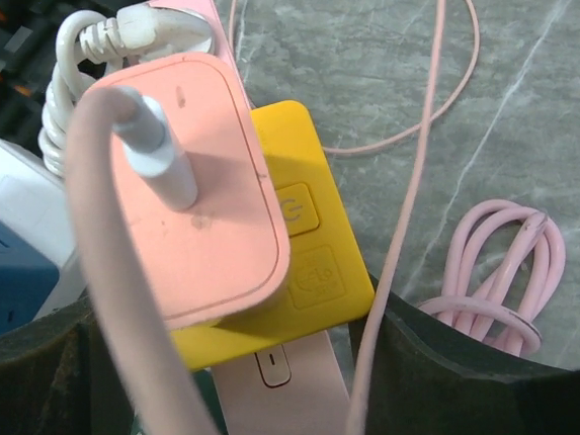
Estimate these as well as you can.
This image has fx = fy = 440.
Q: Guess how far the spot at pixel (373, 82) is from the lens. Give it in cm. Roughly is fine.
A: 28 centimetres
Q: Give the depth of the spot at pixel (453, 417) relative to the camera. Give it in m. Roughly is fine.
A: 0.06 metres
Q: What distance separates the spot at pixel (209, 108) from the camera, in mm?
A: 95 millimetres
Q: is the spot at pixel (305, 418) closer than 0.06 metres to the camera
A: nope
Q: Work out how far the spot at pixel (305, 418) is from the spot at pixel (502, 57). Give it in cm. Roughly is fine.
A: 25 centimetres
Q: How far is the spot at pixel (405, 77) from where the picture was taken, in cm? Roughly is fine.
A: 28 centimetres
